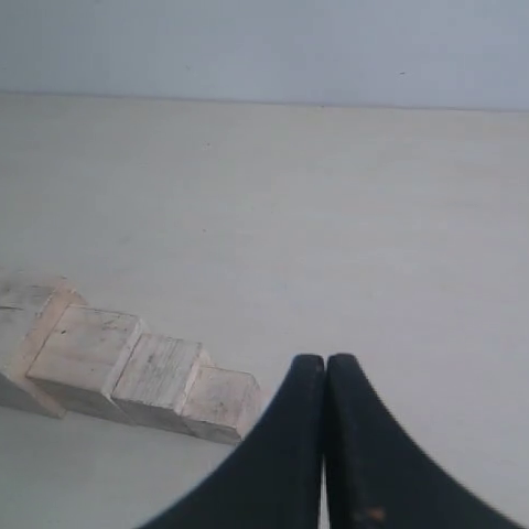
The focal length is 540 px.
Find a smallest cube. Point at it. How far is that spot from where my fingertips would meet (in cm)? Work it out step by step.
Where the fingertips would meet: at (319, 386), depth: about 12.0 cm
Smallest cube: at (222, 408), depth: about 36.4 cm
Forward = object depth - fingertip depth = 36.4 - 12.0 = 24.4 cm
Right of the fingertips: about -6.6 cm
Down from the fingertips: about 7.9 cm
Total distance = sqrt(forward^2 + right^2 + down^2) = sqrt(24.4^2 + (-6.6)^2 + 7.9^2) = 26.5 cm
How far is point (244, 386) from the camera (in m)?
0.373
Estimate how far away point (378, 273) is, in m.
0.463
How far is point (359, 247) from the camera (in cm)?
48.4
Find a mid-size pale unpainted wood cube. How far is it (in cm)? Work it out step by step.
Location: (83, 358)
Edge pixels: (76, 411), (93, 309)
Span in pixels = sqrt((93 - 76)^2 + (411 - 309)^2) = 103 px
Physical span: about 7.7 cm
Depth = focal length * physical span / span in pixels = 540 * 7.7 / 103 = 40.4 cm
